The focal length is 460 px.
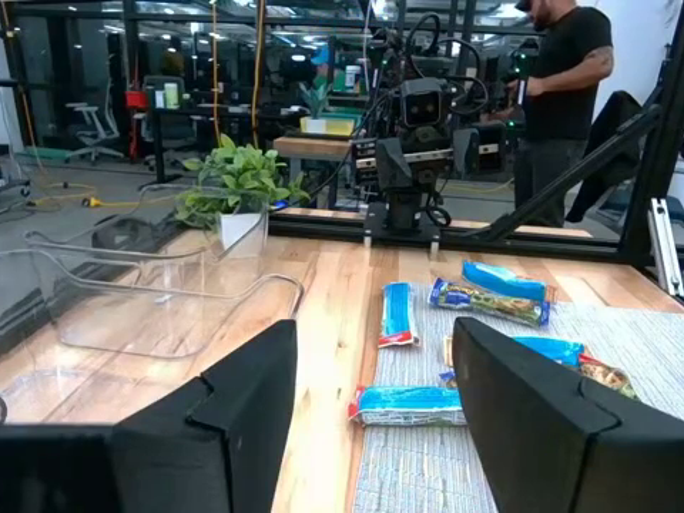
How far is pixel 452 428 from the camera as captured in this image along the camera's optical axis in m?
0.356

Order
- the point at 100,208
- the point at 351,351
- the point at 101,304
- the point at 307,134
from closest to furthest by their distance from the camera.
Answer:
1. the point at 351,351
2. the point at 101,304
3. the point at 307,134
4. the point at 100,208

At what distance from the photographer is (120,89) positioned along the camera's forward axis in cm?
496.9

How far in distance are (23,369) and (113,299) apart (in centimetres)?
14.1

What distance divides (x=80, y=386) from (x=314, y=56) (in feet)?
15.182

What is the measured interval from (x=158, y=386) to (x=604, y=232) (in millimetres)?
833

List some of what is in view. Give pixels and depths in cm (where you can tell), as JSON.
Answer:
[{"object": "bars", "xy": [488, 297], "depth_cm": 56.0}, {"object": "person", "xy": [562, 71]}]

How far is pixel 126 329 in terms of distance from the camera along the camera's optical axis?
0.468 meters

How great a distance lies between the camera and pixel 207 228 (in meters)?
0.669

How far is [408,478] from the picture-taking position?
30.8 centimetres

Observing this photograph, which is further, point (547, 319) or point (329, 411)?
point (547, 319)

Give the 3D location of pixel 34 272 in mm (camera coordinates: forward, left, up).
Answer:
(441, 298, -16)

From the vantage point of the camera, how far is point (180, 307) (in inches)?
20.55

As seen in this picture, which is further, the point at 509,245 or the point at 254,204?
the point at 509,245

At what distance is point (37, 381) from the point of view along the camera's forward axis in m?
0.382

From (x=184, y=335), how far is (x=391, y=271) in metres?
0.305

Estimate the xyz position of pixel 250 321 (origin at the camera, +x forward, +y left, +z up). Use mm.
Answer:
(502, 101, -71)

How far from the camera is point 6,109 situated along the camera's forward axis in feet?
15.032
